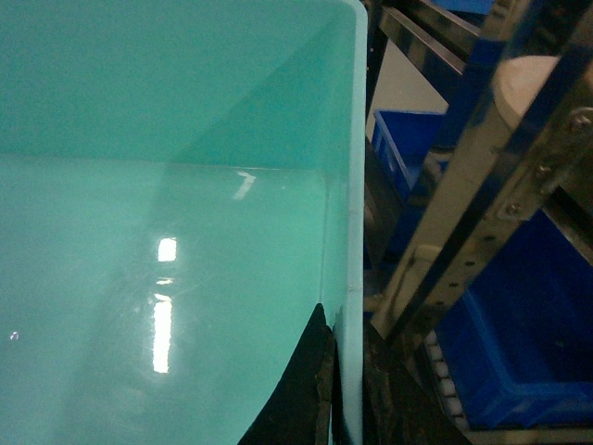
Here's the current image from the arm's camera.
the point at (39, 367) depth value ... 166 millimetres
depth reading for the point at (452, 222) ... 379 millimetres
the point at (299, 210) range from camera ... 203 millimetres
